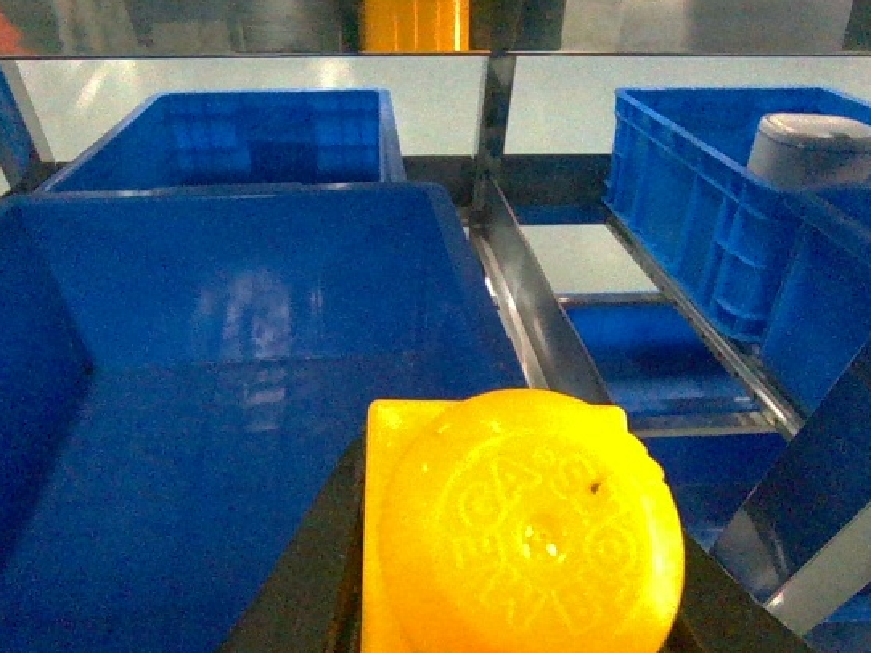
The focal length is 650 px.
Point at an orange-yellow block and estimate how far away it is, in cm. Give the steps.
Position in the image: (524, 539)
Edge pixels: (365, 540), (683, 540)
Apparent span = 683 − 365 = 318 px
True span ≈ 3.3 cm
Distance = focal length × true span ÷ apparent span = 650 × 3.3 ÷ 318 = 6.7 cm
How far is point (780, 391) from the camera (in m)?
0.615
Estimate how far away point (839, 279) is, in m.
0.515
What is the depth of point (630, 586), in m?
0.061
